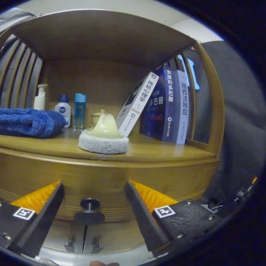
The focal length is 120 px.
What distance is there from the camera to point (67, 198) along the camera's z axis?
0.390 feet

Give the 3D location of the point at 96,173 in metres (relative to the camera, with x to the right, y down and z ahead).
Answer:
(-0.040, 0.055, 0.130)

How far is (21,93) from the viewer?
25.3cm

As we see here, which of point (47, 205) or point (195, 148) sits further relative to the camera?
point (195, 148)

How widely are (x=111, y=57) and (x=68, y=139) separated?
458 mm

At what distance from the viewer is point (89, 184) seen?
0.418 feet

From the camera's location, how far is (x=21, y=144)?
0.384ft

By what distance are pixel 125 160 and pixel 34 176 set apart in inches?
4.84

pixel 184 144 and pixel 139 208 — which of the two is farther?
pixel 184 144

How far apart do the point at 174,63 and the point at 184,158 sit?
39.4cm

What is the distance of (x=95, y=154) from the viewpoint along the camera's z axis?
0.146 m

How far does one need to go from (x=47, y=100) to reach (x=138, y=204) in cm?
52.5

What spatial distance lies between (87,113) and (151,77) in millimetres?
300

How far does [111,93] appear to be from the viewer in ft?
1.600

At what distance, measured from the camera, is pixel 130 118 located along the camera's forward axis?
341 mm

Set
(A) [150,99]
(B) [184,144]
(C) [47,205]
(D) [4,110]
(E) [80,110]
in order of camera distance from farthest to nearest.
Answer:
(A) [150,99], (E) [80,110], (B) [184,144], (D) [4,110], (C) [47,205]

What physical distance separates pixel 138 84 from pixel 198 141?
1.031 feet

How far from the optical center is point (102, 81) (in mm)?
467

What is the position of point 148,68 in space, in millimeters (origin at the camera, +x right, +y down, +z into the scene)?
(102, -363, 522)

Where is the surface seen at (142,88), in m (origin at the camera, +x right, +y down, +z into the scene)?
(0.035, -0.149, 0.342)

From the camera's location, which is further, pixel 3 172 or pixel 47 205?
pixel 3 172

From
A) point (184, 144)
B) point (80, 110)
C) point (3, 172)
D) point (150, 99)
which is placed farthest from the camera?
point (150, 99)

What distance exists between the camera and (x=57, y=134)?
0.244 metres
